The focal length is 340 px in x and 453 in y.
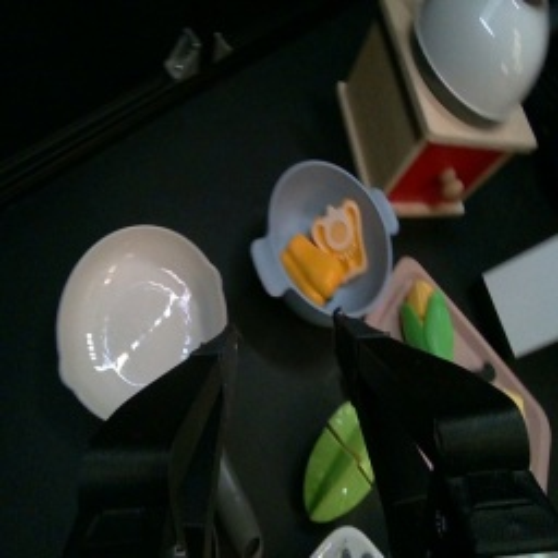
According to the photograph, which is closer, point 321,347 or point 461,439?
point 461,439

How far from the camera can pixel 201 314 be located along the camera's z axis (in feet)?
0.930

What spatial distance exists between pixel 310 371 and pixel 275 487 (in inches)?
2.98

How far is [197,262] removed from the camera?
0.286 metres

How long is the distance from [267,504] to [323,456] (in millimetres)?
50

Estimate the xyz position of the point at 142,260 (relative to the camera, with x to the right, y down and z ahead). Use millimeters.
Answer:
(-113, -13, 279)

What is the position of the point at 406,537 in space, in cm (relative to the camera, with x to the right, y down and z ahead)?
(3.7, 5.6, 9.8)

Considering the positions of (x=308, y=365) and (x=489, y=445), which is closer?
(x=489, y=445)

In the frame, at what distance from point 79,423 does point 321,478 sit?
0.177 metres

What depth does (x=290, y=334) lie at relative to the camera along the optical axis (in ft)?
0.993

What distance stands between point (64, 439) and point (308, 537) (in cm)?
18.4

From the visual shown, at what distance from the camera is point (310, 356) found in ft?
0.989

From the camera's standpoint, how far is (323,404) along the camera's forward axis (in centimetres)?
29.1

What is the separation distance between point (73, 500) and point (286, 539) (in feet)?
0.490

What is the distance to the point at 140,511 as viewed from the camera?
0.225ft

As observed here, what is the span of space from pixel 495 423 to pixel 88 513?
86mm

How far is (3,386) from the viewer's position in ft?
0.772

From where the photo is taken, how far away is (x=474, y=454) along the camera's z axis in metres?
0.072

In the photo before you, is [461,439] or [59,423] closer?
[461,439]

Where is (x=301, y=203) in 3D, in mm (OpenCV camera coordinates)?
(20, -55, 320)

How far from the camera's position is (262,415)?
27.5cm
